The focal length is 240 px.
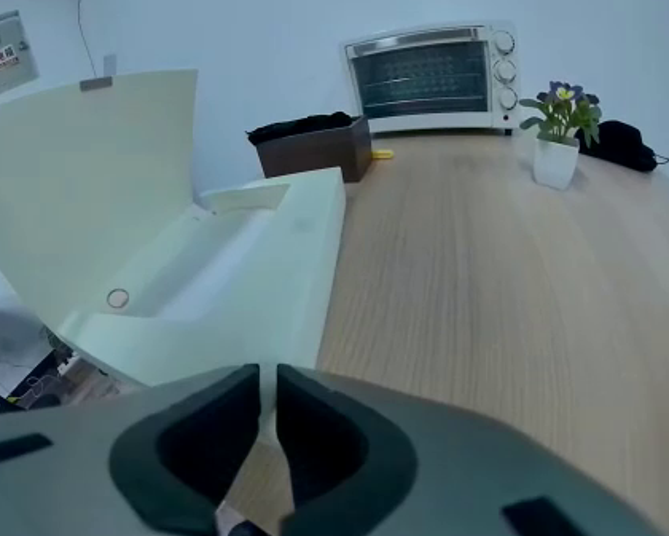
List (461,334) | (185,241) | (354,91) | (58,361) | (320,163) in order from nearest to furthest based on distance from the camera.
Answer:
(461,334) → (185,241) → (320,163) → (354,91) → (58,361)

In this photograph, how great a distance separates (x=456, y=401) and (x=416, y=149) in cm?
51.4

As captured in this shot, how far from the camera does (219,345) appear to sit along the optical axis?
4.66 inches

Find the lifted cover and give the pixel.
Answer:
(86, 190)

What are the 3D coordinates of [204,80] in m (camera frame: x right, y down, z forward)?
(-0.563, -0.896, 0.824)

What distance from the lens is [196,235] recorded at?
29.1cm

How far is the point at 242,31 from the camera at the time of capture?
0.65 meters

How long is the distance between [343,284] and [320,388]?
14.3 centimetres

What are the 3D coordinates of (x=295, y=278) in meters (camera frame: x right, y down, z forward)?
(-0.024, 0.007, 0.152)

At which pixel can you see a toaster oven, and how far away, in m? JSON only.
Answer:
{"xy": [430, 78], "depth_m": 0.485}

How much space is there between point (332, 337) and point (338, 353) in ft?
0.05

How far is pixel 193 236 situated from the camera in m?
0.29

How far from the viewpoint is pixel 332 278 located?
0.22m

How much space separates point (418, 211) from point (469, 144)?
337mm

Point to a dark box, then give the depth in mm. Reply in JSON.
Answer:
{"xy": [308, 145], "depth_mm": 389}

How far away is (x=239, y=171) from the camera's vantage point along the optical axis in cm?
113.8

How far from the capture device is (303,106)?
840 mm

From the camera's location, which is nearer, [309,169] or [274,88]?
[309,169]

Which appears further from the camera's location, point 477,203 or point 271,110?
point 271,110

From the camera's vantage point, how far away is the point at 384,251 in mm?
256
